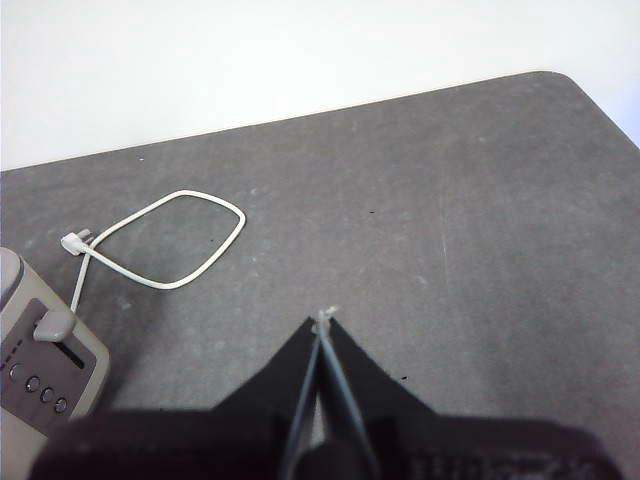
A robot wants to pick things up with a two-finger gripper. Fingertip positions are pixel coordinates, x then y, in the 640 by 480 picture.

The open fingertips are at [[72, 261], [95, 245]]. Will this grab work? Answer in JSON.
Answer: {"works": true}

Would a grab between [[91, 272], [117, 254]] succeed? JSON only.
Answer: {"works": true}

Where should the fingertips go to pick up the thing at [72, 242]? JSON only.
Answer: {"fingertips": [[97, 271], [115, 258]]}

